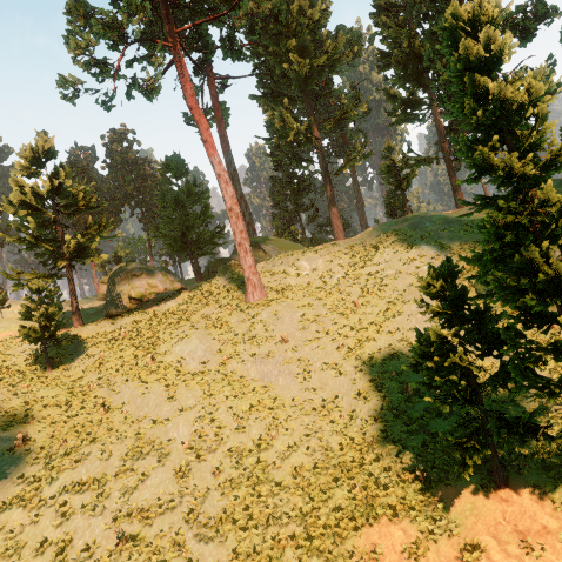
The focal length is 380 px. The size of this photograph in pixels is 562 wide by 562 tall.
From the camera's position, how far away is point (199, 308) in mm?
31790

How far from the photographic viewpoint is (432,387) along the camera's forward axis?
15196 mm

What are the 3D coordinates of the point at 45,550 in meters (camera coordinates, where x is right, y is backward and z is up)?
(-8.91, -15.47, -10.13)

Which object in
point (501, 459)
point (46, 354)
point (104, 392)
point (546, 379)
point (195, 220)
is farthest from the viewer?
point (195, 220)

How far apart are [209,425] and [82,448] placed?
5.90m

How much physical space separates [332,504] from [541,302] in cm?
1155

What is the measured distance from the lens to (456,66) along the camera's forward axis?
10.8 metres

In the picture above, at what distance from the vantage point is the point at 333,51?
4700cm

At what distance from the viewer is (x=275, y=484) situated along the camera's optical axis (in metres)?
17.3

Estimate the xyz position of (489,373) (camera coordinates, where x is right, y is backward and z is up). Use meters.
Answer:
(10.89, -19.84, -4.72)

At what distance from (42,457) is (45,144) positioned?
24917mm

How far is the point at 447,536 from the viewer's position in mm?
13790

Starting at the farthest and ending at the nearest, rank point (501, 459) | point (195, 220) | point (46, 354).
point (195, 220) > point (46, 354) > point (501, 459)

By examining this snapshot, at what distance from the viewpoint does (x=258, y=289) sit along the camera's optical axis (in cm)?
3023

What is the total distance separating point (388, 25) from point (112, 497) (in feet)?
171

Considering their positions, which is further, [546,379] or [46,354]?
[46,354]

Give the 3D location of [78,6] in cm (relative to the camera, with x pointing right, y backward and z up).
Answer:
(-1402, -2475, 1904)

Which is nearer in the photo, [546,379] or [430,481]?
[546,379]

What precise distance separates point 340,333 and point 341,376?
421 cm

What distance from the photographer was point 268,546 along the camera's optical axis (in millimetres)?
14773

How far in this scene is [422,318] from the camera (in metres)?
25.2

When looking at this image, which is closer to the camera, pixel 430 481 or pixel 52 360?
pixel 430 481

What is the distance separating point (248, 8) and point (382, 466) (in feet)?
160
